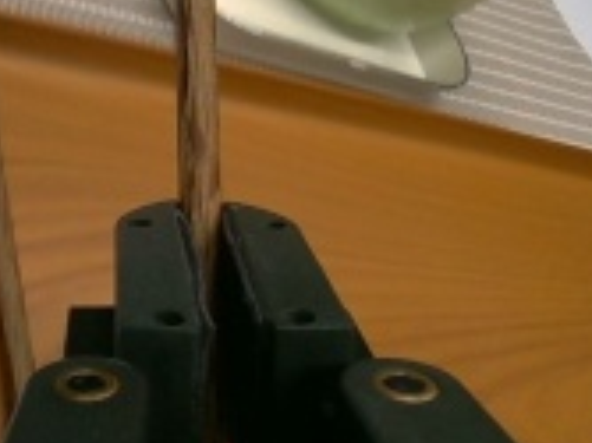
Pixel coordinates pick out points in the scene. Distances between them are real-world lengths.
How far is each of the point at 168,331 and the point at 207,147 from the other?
0.126 feet

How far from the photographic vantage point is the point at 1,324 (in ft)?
0.544

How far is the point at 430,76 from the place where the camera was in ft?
1.170

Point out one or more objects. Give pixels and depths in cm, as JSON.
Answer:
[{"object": "tray", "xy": [462, 285], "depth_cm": 28.4}, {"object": "held chopstick", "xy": [200, 72], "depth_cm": 11.3}]

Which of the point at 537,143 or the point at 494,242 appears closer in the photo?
the point at 494,242

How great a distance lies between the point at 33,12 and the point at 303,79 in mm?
101

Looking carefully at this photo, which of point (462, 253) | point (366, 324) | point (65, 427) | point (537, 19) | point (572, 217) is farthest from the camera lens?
point (537, 19)

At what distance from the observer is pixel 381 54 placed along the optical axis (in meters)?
0.347

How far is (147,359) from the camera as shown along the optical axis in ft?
0.258

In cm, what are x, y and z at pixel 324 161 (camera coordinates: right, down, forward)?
(0.8, -2.1, 27.7)

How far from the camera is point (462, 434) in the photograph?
70mm

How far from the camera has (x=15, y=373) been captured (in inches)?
6.23

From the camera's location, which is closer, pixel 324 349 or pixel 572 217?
pixel 324 349

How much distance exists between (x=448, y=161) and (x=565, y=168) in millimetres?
83

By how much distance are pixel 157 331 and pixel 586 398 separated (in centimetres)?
24.6

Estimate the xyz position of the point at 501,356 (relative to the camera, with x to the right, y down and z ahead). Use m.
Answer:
(0.067, 0.046, 0.274)

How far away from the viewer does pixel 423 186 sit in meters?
0.306

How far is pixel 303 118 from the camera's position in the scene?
0.928 feet
